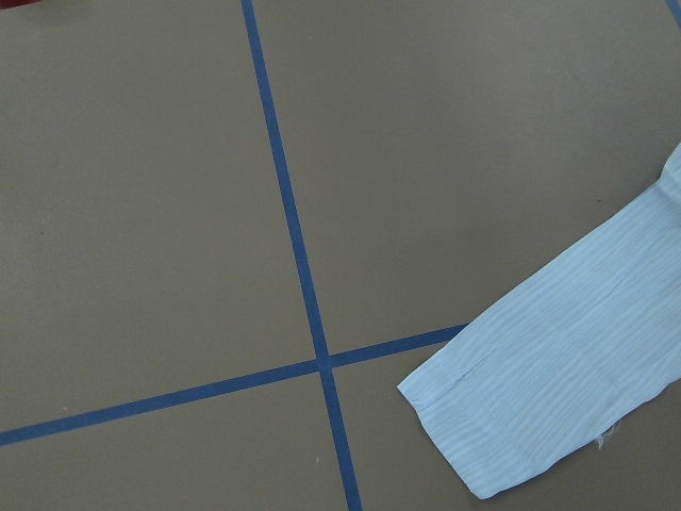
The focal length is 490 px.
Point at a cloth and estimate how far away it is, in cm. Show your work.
Pixel: (578, 346)
Edges: (537, 272), (646, 400)
Size in pixels = sqrt((646 - 537)^2 + (400 - 272)^2) = 168 px
Actual size: about 12.4 cm
Distance = focal length * actual size / size in pixels = 490 * 12.4 / 168 = 36.2 cm
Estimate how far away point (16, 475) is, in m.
0.366
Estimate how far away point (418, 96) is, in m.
0.445
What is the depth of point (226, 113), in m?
0.443
